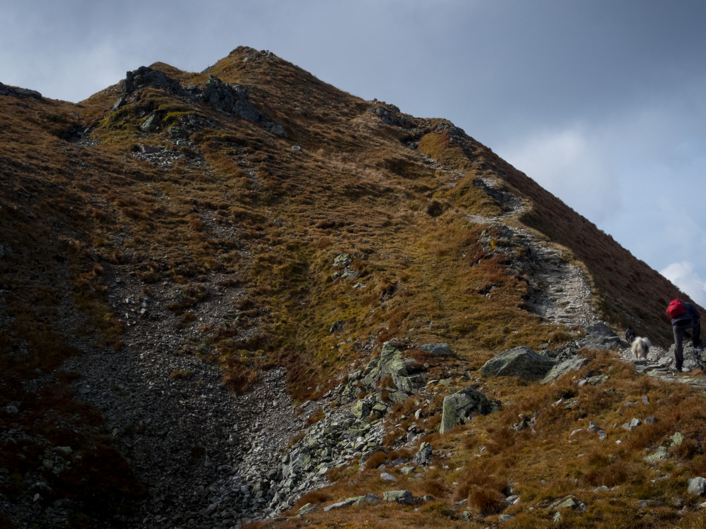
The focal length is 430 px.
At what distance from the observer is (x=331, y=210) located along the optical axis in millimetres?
50921

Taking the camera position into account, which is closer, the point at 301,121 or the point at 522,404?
the point at 522,404

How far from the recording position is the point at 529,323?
25.4m

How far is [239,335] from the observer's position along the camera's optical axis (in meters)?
31.2

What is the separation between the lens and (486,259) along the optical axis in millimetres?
34511

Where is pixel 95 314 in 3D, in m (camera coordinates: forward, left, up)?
(29.50, 17.15, -3.32)

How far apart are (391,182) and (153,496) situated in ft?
160

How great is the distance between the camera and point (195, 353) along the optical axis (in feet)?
93.8

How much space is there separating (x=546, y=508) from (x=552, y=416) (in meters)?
5.19

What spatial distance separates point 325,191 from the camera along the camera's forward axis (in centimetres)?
5599

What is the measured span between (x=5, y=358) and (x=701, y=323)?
61.9 meters

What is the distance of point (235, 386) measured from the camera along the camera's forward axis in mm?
26704

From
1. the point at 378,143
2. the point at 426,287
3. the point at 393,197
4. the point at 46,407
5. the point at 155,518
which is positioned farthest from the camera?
the point at 378,143

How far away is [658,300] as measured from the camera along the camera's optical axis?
43529mm

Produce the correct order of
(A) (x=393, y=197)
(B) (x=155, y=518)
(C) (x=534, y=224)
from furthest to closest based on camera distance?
(A) (x=393, y=197) → (C) (x=534, y=224) → (B) (x=155, y=518)

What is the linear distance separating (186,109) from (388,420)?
60.3m

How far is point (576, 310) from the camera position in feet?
87.7

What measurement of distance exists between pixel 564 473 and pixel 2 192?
43207mm

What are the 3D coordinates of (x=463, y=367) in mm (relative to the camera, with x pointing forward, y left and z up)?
(22109, -5673, -5305)

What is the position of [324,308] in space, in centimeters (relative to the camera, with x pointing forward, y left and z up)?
(3431, 223, -344)

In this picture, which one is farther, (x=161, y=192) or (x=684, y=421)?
(x=161, y=192)

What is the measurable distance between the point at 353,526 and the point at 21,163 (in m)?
47.2

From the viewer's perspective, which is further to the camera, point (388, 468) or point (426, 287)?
point (426, 287)
